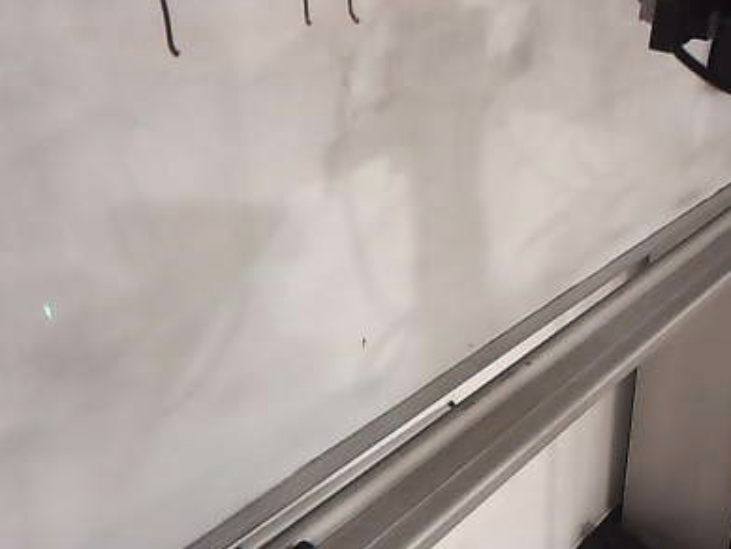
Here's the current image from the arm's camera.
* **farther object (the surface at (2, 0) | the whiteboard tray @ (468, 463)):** The whiteboard tray @ (468, 463).
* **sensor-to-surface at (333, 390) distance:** 493 mm.
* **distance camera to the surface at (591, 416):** 1451 mm.
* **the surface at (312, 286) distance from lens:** 454 mm.
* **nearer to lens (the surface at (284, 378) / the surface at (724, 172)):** The surface at (284, 378).
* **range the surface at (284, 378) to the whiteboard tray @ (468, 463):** 152 mm.
